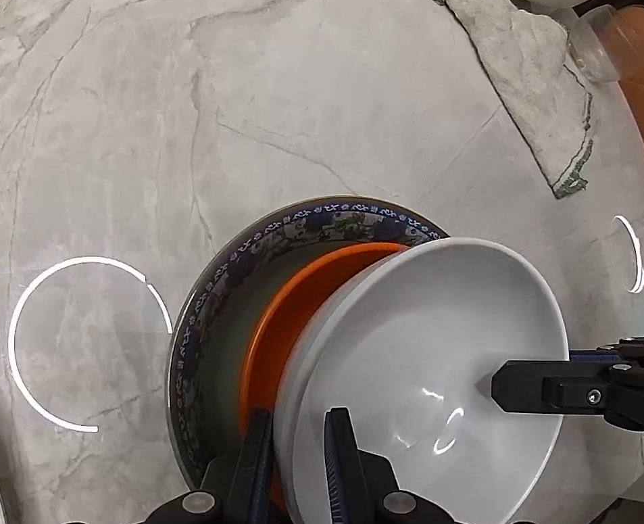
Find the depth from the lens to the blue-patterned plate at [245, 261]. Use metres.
0.142

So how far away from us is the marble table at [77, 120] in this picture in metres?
0.178

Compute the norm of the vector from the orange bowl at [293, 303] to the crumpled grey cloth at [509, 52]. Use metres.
0.296

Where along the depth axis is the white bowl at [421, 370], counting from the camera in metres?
0.147

